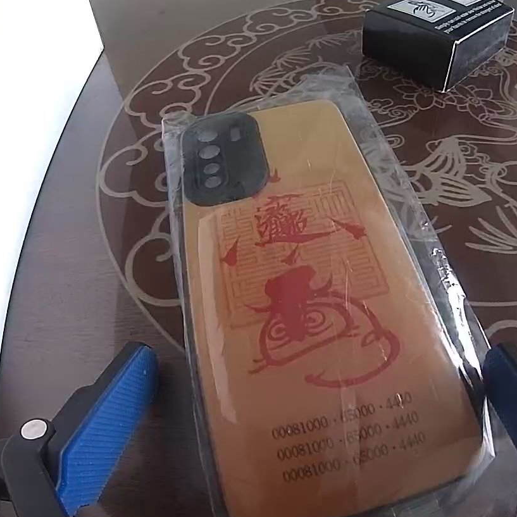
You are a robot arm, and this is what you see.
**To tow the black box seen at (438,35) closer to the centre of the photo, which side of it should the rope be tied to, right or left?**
left

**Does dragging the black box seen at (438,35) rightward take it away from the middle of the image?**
yes

